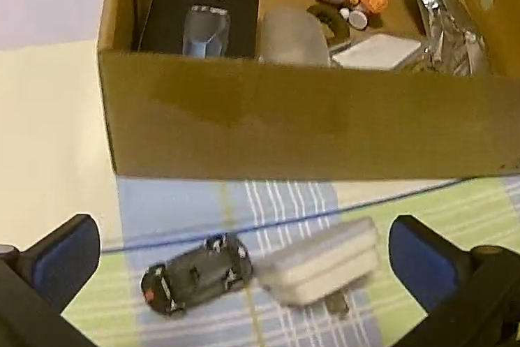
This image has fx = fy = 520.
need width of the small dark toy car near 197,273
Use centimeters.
3.2 cm.
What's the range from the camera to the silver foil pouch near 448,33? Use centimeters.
41.1 cm.
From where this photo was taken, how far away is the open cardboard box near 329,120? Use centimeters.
28.7 cm.
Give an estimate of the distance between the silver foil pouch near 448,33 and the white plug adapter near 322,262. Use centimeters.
24.1 cm.
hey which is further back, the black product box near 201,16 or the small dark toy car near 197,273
The black product box.
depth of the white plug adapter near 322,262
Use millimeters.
263 mm.
